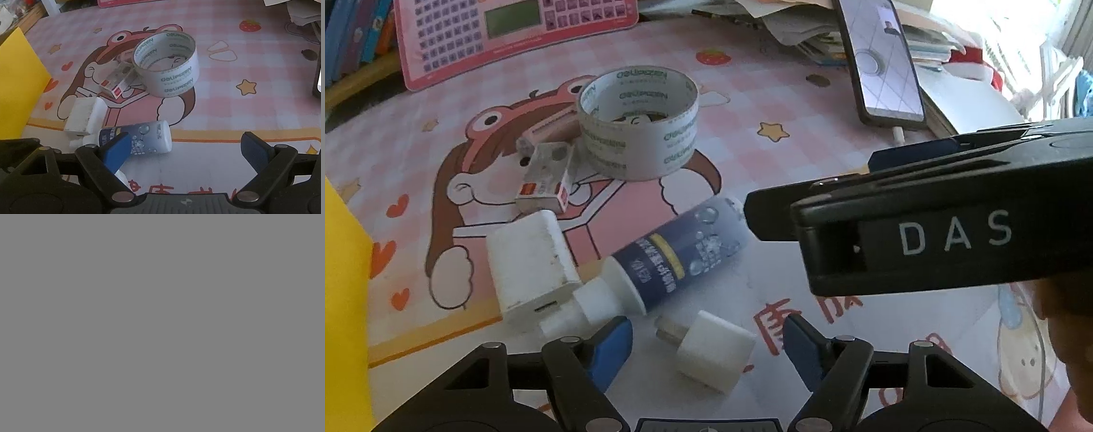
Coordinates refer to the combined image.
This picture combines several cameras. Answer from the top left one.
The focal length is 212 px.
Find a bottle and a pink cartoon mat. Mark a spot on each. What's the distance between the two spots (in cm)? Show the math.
Bottle: pixel (141, 137), depth ≈ 19.4 cm
Pink cartoon mat: pixel (249, 65), depth ≈ 28.0 cm
Offset across the image ≈ 15.0 cm
Depth offset = 28.0 - 19.4 = 8.6 cm
Straight-line distance = √(offset across the image² + depth offset²) = √(15.0² + 8.6²) = 17.3 cm
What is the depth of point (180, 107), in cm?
25.1
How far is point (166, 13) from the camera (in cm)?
41.5
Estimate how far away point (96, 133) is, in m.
0.220
